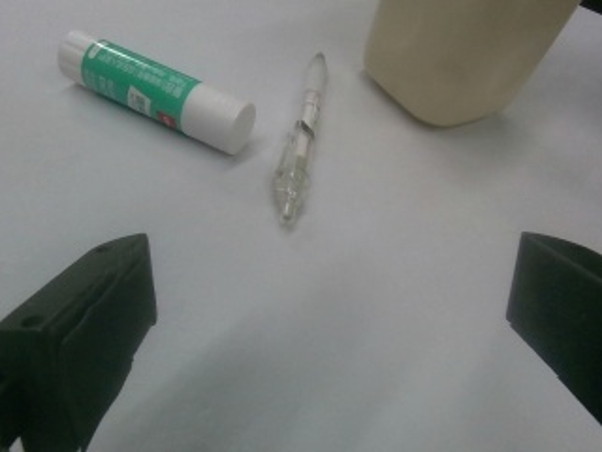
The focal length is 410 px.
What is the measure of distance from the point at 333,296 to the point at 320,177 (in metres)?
0.07

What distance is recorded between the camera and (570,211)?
0.22 metres

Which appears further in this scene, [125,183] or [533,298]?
[125,183]

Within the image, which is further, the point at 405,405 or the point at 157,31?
the point at 157,31

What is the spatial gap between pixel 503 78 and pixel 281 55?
134 mm

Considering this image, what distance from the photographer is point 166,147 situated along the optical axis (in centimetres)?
19.0

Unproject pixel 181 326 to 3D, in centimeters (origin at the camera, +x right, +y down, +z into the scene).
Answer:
(-4.0, 3.4, 13.7)

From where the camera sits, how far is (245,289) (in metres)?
0.15

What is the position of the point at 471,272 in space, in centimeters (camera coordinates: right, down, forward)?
(7.4, 2.0, 17.9)

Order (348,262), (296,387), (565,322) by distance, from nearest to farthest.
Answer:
1. (565,322)
2. (296,387)
3. (348,262)

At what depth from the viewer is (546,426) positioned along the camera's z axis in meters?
0.14

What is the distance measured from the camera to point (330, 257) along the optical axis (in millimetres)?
168

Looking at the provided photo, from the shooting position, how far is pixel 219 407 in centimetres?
12.3

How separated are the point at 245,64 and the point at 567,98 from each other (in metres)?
0.24

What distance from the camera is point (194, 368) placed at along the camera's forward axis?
0.13 m

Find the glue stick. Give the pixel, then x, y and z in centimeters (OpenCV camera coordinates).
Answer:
(157, 91), at (-6.5, -6.1, 18.2)

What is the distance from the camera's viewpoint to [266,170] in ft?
0.64
